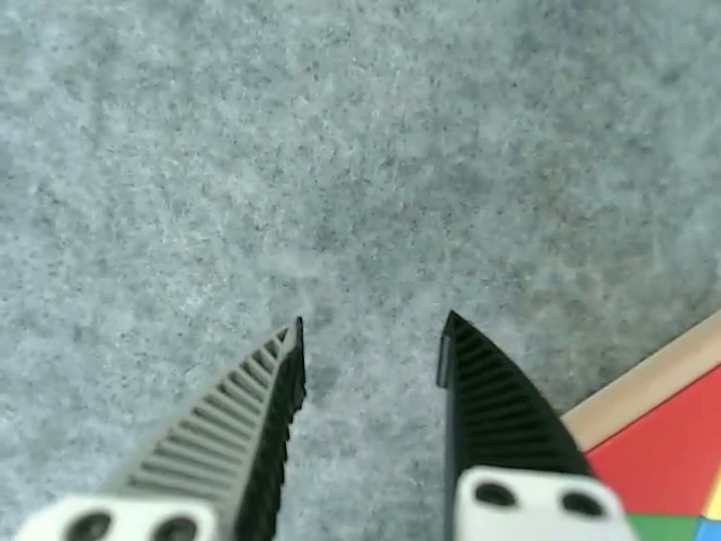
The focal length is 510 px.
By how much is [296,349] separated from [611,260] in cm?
10.3

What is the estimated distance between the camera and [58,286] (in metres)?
0.146

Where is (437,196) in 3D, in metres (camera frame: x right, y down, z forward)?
(0.023, -0.022, 0.149)

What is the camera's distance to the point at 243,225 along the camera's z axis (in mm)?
146

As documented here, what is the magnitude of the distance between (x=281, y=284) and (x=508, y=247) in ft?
0.228

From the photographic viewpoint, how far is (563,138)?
148 mm

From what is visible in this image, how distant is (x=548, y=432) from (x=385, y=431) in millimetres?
87

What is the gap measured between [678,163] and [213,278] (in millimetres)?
142

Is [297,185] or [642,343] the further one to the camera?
[642,343]

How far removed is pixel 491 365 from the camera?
10.8 cm

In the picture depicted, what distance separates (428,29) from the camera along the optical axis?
13.7 cm

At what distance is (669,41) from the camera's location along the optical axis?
0.469ft

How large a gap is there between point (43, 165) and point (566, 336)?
0.161 metres

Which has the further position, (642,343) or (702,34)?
(642,343)

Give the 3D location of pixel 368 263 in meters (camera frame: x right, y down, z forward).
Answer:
(0.003, -0.003, 0.152)

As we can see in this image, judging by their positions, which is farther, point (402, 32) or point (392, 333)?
point (392, 333)

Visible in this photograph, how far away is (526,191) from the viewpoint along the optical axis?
0.495ft

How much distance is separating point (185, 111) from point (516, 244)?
102mm

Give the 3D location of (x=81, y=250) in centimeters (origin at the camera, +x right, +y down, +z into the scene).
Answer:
(-7.8, -0.6, 14.4)

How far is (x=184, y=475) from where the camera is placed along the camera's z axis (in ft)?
0.265

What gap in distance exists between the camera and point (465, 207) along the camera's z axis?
0.150 metres
